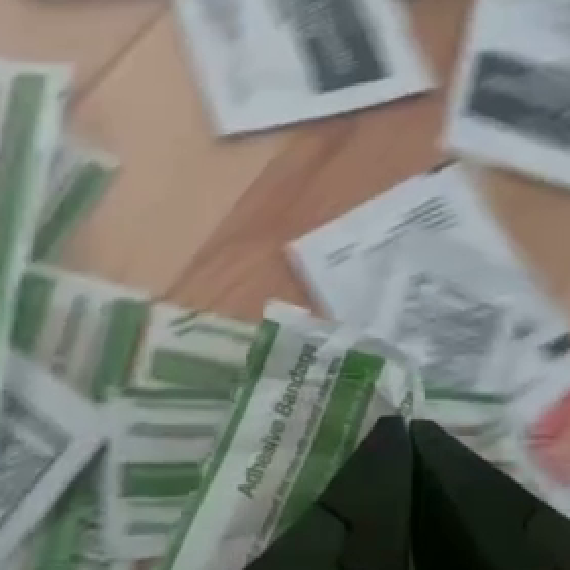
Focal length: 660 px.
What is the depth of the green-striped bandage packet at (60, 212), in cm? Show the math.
Real size ≈ 2.9 cm
Edges: (37, 259), (92, 150)
Size in pixels = √((92 − 37)² + (259 − 150)²) = 122 px
Distance from the camera = focal length × real size ÷ size in pixels = 660 × 2.9 ÷ 122 = 15.7 cm
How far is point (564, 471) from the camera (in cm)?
15.4
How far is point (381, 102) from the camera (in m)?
0.169
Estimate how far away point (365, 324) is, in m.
0.151
